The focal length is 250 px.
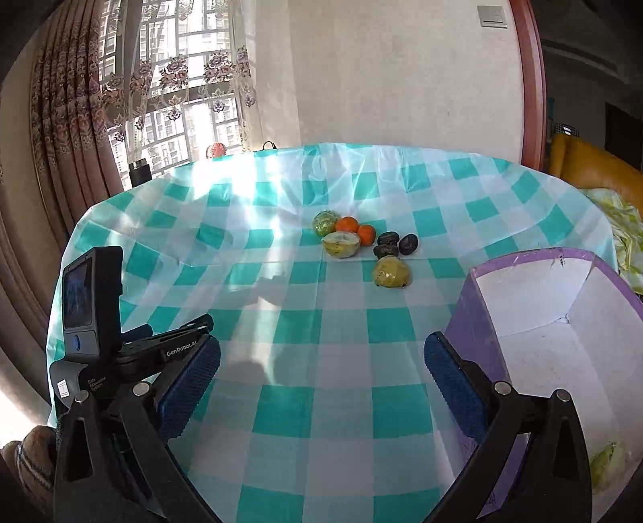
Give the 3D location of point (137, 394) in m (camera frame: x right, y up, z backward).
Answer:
(-0.058, -0.040, -0.053)

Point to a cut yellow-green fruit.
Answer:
(340, 244)

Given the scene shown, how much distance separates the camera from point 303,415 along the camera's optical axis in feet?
0.671

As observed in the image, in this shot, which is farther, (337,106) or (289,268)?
(337,106)

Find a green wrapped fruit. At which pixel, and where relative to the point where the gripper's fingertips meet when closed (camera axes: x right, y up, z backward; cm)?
(325,222), offset (0.4, 12.1, -33.9)

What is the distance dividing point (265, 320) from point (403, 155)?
0.421 metres

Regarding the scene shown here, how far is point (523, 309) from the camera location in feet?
0.727

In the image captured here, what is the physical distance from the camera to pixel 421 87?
24.94 inches

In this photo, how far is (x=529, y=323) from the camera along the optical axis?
0.758ft

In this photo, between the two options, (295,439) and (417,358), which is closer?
(295,439)

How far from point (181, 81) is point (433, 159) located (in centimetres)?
116.5

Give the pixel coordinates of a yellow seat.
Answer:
(594, 169)

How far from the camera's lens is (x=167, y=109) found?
82.7 cm

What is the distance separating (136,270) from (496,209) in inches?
26.50

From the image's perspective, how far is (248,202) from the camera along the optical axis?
1.698 feet

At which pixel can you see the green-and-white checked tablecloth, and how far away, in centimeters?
(329, 326), 29.7 centimeters

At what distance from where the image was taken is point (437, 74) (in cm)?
56.0

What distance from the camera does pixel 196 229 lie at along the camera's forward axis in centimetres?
44.8

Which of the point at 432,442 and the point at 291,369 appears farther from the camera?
the point at 291,369

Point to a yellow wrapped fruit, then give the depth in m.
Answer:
[392,272], 0.338 m

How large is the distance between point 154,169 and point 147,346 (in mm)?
1372

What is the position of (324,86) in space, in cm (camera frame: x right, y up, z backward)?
(0.7, 76.5, -84.9)

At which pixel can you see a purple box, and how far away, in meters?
(474, 322), 0.157 meters
